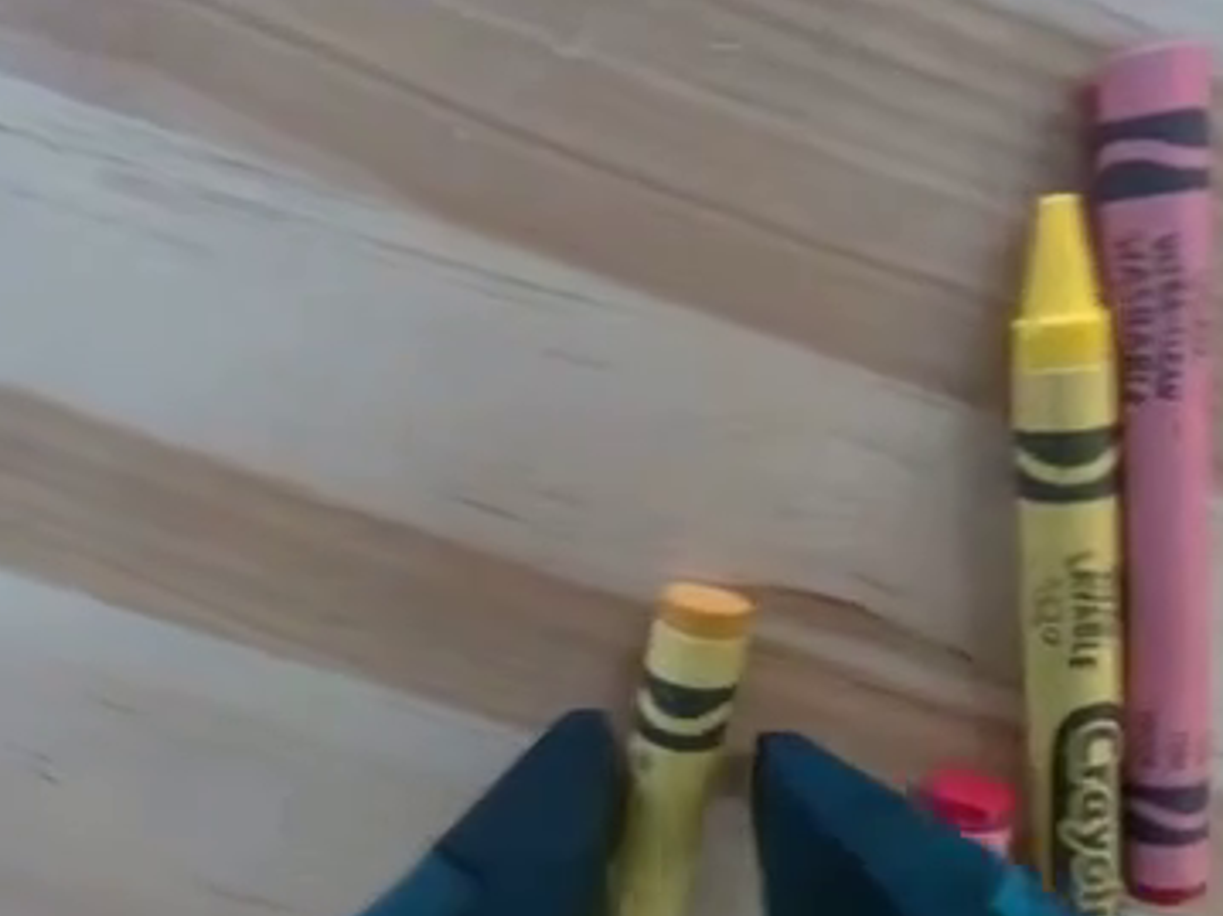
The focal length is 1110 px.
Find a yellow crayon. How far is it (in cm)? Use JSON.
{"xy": [1061, 335], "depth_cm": 9.2}
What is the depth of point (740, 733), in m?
0.109
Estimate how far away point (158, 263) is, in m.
0.095
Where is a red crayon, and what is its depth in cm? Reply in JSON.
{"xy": [1149, 192], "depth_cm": 9.1}
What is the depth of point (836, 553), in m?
0.104
